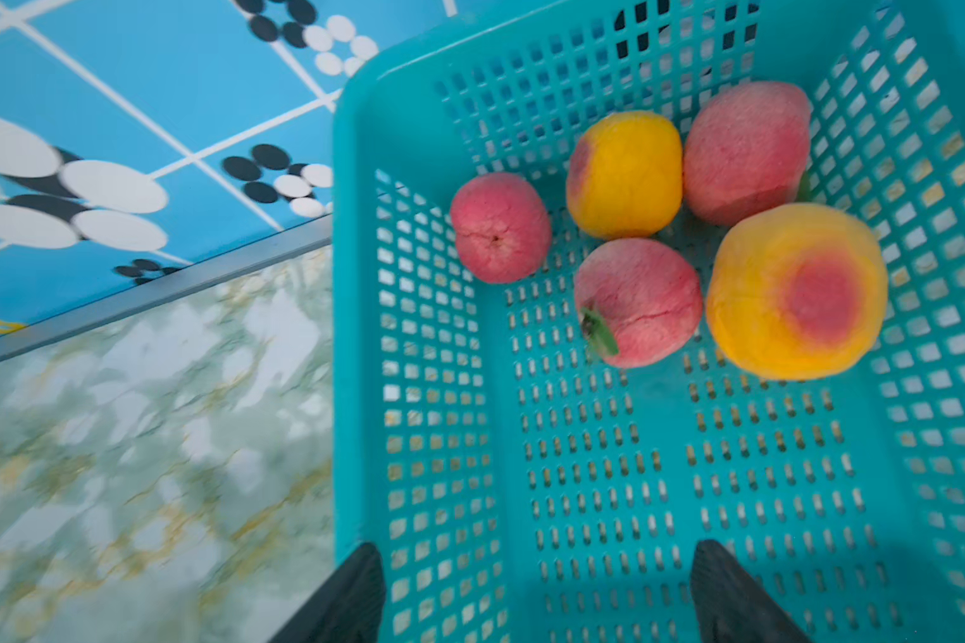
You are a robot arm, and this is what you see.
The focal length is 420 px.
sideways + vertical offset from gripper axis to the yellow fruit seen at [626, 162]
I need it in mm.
right 49; up 60
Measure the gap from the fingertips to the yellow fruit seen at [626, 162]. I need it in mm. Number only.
181
